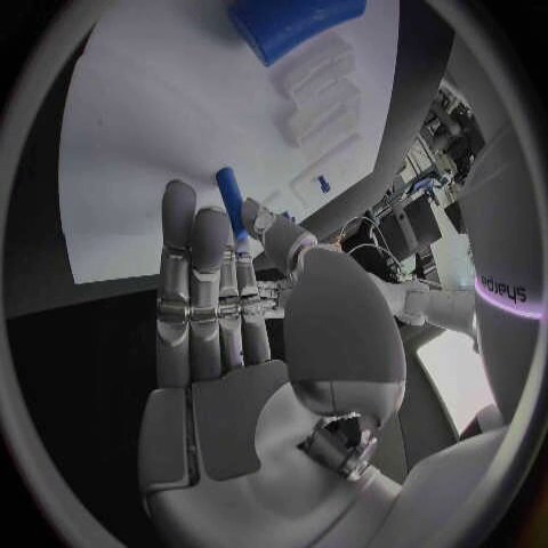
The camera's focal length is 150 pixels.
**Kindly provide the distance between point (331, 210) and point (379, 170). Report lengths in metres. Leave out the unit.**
0.153

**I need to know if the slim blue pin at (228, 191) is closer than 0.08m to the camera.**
No.

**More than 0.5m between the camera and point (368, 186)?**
No.

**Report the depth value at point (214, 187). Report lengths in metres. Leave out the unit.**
0.144

